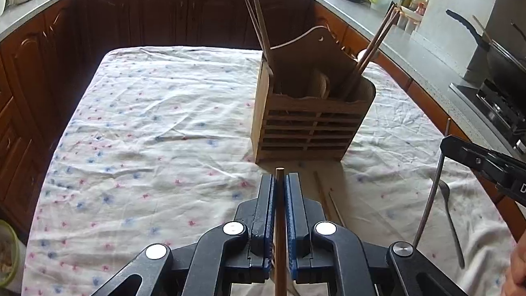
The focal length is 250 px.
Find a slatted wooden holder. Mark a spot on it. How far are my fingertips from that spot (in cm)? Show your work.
Where the fingertips would meet: at (276, 181), depth ≈ 13.1 cm
Slatted wooden holder: at (294, 125), depth ≈ 32.1 cm
Forward = object depth - fingertip depth = 32.1 - 13.1 = 19.0 cm
Right of the fingertips ≈ 2.3 cm
Down from the fingertips ≈ -2.2 cm
Straight-line distance = sqrt(forward^2 + right^2 + down^2) = sqrt(19.0^2 + 2.3^2 + (-2.2)^2) = 19.3 cm
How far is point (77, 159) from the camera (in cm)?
27.3
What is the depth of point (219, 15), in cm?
132.9
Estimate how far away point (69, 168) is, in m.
0.26
